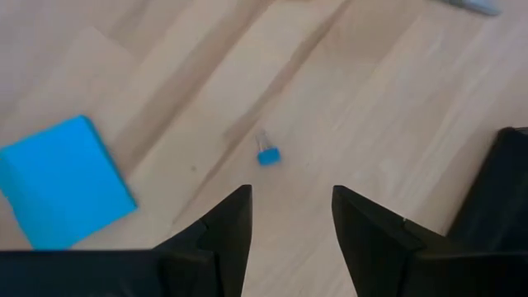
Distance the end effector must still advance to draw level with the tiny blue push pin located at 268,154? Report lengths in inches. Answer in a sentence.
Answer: The approach-axis offset between the TCP and the tiny blue push pin located at 268,154 is 3.5 inches.
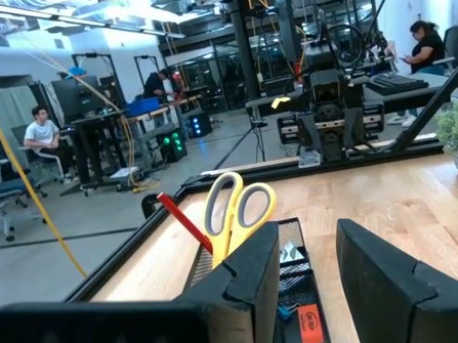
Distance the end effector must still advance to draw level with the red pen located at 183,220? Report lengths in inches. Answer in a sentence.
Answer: The approach-axis offset between the TCP and the red pen located at 183,220 is 6.9 inches.
